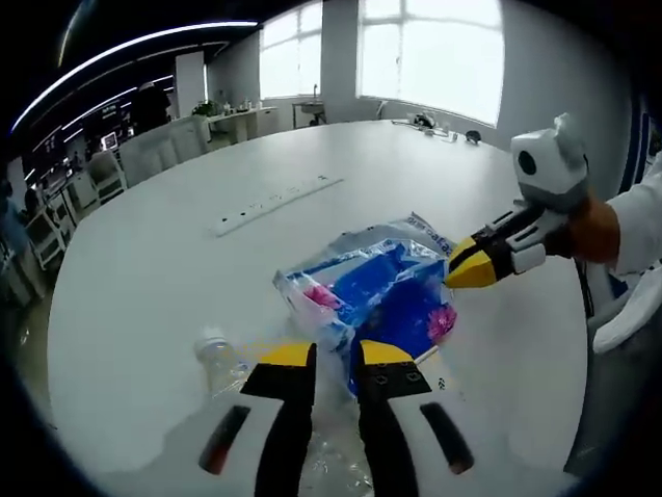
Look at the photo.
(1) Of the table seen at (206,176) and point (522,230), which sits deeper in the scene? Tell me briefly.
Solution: The table seen at (206,176) is the more distant one.
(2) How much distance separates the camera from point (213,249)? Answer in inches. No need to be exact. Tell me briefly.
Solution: 11 in or so.
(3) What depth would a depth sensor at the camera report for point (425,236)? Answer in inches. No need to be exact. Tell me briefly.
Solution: That's 10 in.
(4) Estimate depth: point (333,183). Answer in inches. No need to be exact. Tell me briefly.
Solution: 18 in.
